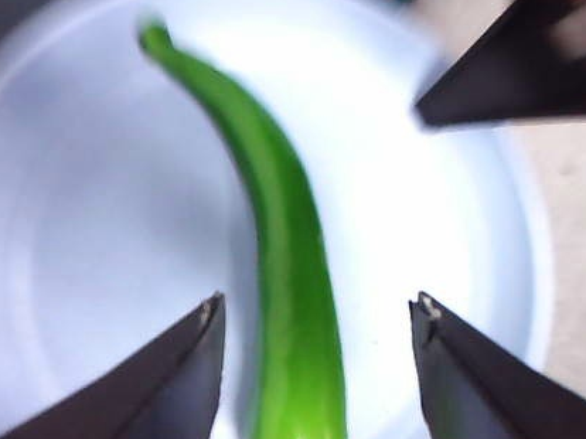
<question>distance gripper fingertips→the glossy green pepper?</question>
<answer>0.108 m</answer>
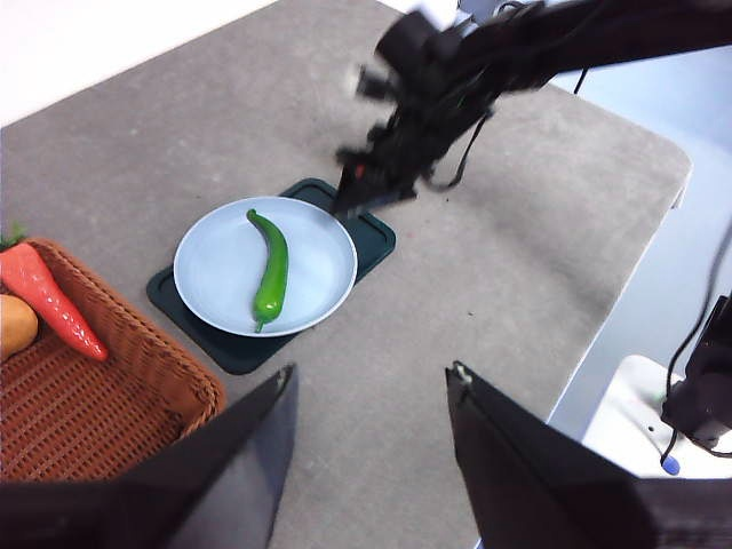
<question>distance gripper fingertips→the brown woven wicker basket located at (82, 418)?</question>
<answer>0.442 m</answer>
